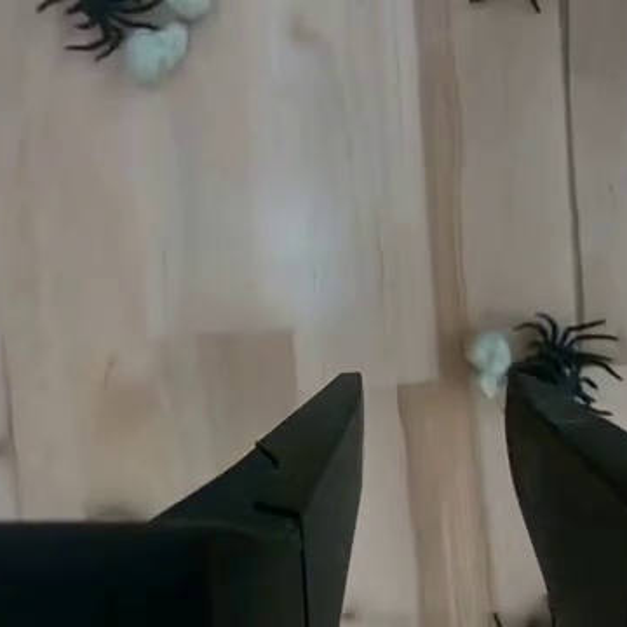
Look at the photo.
How far to the left or right of where the gripper is pointing is the black spider at pixel [566, 356]? Measure in inches. Answer in a sentence. It's 1.7 inches right.
